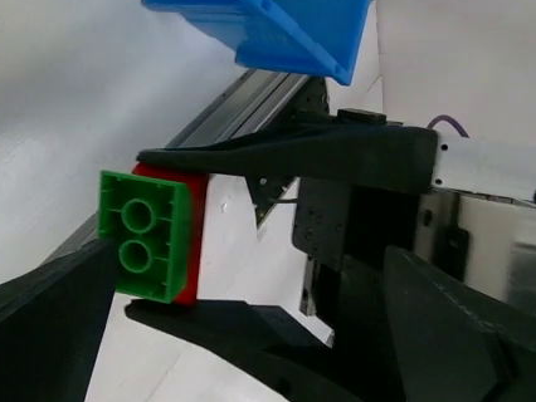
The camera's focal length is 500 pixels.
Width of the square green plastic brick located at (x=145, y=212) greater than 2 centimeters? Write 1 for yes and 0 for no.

1

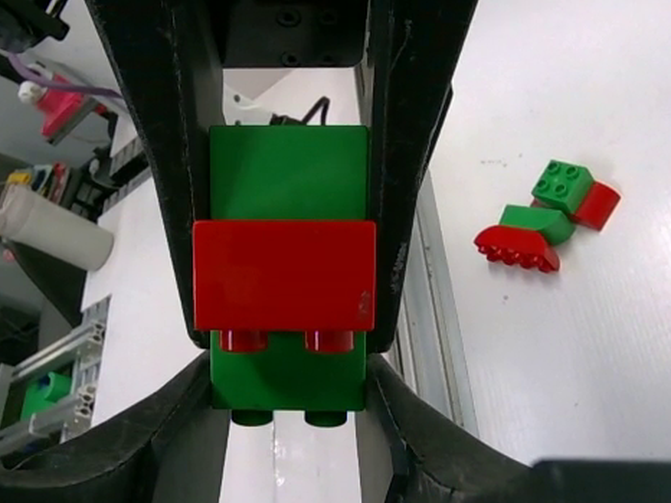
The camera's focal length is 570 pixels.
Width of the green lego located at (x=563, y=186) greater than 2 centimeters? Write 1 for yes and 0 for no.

1

